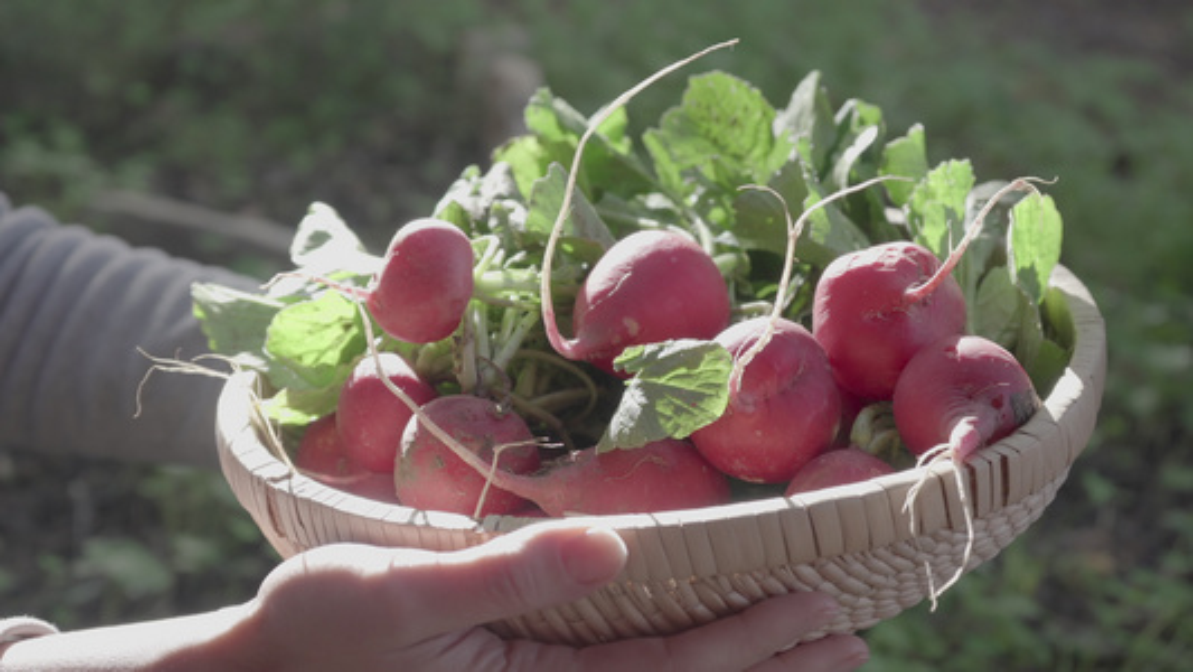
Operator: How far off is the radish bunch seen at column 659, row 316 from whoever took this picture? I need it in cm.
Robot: 59.3 cm
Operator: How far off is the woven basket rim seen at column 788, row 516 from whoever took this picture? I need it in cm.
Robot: 52.1 cm
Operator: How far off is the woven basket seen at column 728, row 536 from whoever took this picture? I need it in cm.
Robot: 52.0 cm
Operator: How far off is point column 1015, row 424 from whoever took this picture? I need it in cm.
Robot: 56.5 cm
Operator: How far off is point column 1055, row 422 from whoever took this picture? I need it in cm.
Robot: 55.6 cm
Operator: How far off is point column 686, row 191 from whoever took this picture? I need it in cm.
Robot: 71.7 cm
